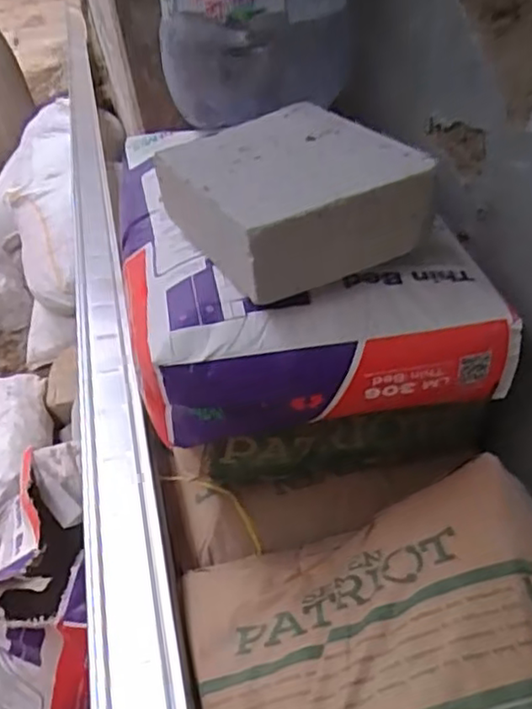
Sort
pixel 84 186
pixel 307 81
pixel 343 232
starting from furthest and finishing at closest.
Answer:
pixel 84 186
pixel 307 81
pixel 343 232

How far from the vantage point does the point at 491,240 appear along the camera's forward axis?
27.97 inches

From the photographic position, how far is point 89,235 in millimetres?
1308

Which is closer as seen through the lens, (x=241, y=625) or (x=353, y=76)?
(x=241, y=625)

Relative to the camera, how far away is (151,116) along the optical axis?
3.372 feet

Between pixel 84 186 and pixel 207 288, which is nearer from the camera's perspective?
pixel 207 288

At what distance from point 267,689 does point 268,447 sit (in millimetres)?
229

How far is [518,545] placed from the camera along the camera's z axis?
0.54m

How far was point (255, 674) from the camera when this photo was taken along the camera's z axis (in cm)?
54.0

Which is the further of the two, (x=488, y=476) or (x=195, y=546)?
(x=195, y=546)

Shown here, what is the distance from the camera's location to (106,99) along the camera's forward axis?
7.386ft

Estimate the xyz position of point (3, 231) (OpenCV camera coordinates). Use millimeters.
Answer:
(-671, -314, 1743)

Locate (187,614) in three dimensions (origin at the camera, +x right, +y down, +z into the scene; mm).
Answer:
(-73, 243, 619)

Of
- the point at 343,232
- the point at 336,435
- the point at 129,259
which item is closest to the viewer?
the point at 343,232

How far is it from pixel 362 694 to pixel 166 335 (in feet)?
1.06

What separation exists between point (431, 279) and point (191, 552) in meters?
0.38

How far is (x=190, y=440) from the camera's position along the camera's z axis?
0.62 m

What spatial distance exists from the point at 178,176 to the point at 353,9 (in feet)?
1.12

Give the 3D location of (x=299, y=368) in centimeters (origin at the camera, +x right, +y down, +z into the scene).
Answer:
(2.9, 1.3, 58.6)

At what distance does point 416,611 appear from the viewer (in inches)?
20.25

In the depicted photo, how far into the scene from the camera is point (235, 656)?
0.56 meters

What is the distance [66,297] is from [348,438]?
1.02 m

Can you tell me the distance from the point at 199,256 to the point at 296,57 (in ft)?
1.05
